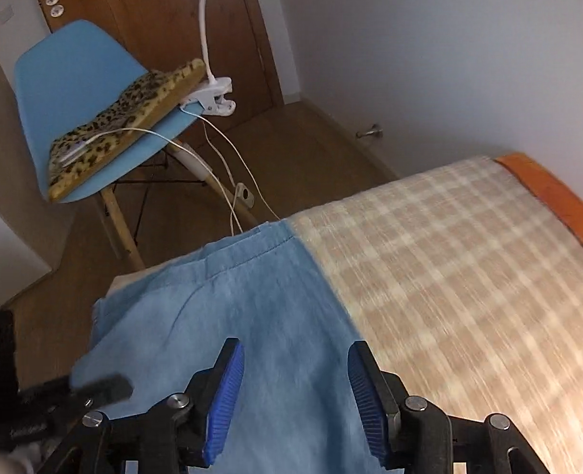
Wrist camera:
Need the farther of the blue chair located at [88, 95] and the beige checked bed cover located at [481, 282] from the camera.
blue chair
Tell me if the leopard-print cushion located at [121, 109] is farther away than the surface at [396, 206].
yes
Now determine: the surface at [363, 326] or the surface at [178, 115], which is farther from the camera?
surface at [178, 115]
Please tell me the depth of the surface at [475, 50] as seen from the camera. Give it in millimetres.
341
